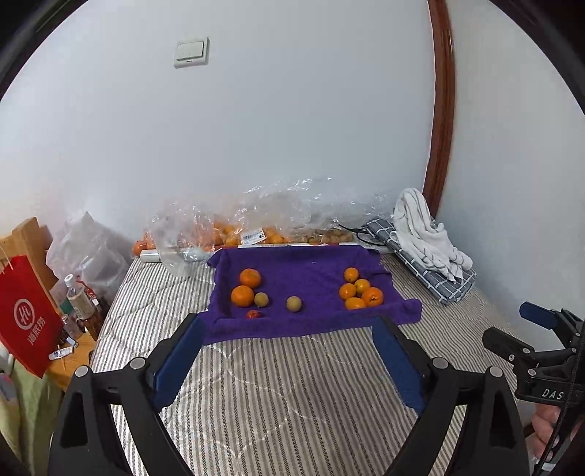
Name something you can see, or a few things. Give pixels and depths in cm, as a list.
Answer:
- purple towel (311, 267): 49.5 cm

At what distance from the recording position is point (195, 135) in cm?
47.8

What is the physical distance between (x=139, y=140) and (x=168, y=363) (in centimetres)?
60.7

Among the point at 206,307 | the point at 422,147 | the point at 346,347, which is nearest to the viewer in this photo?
the point at 346,347

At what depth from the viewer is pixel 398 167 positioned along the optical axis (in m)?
0.648

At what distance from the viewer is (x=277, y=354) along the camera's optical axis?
313 millimetres

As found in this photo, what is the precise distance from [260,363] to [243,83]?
603 millimetres

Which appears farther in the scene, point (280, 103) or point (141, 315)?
point (280, 103)

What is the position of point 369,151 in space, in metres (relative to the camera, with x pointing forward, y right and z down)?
(0.602, 0.243, -0.310)

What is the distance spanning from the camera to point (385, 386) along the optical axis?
10.41 inches

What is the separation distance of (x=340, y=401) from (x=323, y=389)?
3.0cm

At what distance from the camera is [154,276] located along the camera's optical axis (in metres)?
0.434

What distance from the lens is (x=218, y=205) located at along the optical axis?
0.569m

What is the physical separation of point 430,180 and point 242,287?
0.735m

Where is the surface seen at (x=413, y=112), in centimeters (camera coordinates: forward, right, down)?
(55.2, 41.1, -46.8)

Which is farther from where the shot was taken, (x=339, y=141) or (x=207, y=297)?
(x=339, y=141)

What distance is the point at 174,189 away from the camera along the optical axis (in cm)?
53.5

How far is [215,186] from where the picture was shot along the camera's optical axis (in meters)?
0.561
